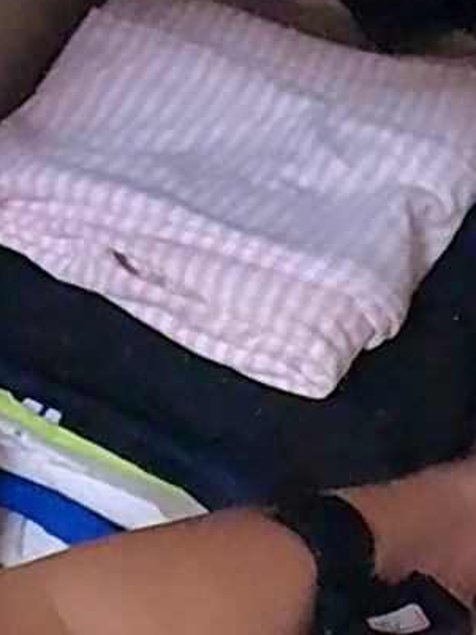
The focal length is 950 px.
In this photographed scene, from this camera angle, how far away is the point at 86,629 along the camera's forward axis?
0.316 meters

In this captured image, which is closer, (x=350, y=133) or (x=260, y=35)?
(x=350, y=133)

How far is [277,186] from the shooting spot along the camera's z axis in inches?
17.20

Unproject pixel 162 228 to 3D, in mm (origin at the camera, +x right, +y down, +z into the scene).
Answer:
(-33, -38, 416)

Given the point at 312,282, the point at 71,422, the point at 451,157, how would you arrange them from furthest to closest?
the point at 71,422 > the point at 451,157 > the point at 312,282

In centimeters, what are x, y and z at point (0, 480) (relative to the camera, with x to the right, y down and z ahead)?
(-14.6, 10.0, 58.3)

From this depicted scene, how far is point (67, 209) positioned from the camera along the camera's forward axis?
1.412ft

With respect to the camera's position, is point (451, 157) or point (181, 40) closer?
point (451, 157)

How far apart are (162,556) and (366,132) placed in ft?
0.733

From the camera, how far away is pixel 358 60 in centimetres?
48.6

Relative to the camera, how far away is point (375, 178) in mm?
443

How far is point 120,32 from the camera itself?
1.650ft

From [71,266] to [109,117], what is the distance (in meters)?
0.087

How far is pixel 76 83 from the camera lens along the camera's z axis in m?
0.487

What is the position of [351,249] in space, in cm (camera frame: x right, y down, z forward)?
(4.8, -2.8, 40.1)

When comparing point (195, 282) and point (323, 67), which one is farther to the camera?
point (323, 67)

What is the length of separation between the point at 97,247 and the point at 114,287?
0.019m

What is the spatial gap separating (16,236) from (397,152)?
0.590ft

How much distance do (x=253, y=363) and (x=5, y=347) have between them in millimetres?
146

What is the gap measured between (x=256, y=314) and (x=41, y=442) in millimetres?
182

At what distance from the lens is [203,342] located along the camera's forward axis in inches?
16.43

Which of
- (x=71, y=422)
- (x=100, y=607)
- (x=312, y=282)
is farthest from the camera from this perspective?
(x=71, y=422)

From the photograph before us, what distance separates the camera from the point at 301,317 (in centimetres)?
39.4
